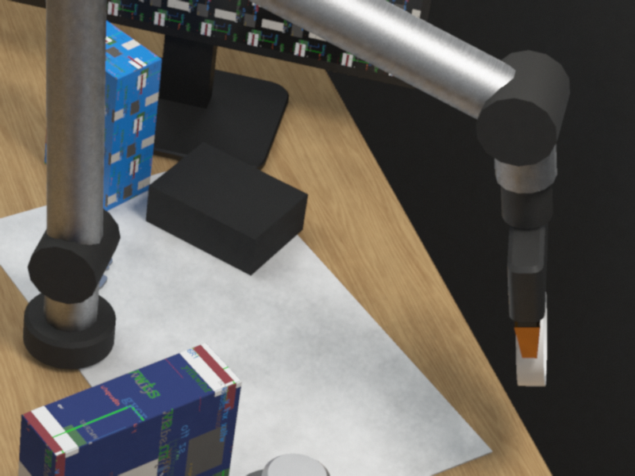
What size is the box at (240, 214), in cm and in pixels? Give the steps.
Physical size ≈ 14.8 cm
Endpoints: (162, 174), (290, 240)
Size in the image = √((290 − 162)² + (240 − 174)²) = 144 px
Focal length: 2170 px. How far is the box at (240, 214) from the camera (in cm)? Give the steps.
Depth = focal length × physical size / size in the image = 2170 × 14.8 / 144 = 223.0 cm
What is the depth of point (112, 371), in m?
2.08
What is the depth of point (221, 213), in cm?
220.2
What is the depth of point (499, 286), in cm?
287.0
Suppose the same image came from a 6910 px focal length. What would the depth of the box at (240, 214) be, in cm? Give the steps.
Depth = focal length × physical size / size in the image = 6910 × 14.8 / 144 = 710.2 cm
